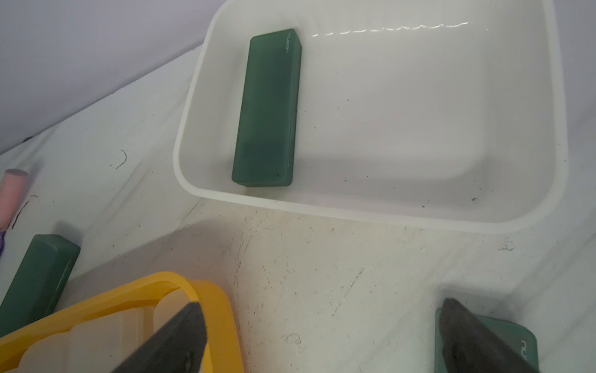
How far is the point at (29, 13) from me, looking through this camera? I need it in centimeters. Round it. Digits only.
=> 37
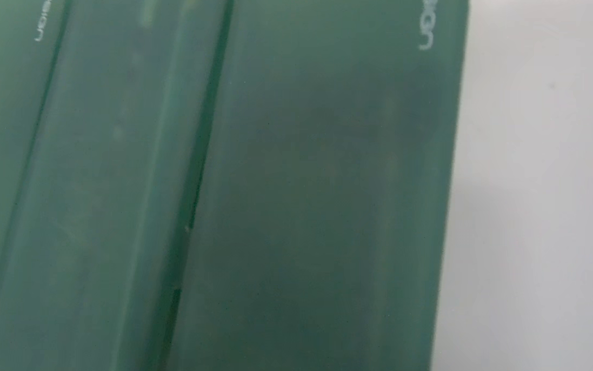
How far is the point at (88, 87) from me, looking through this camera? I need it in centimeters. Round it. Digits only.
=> 13
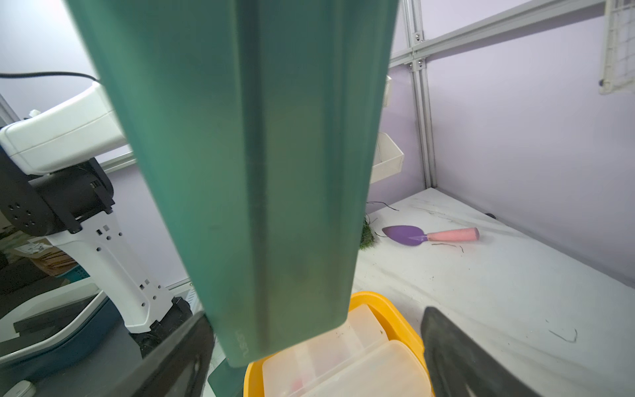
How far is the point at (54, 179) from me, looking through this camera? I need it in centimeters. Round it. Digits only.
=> 29
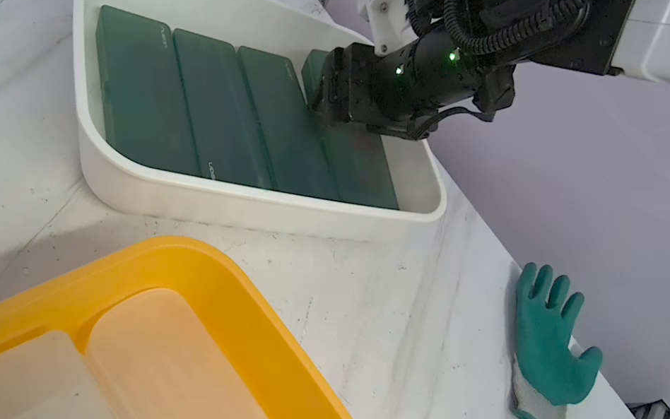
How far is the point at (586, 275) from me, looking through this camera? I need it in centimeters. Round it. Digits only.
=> 68
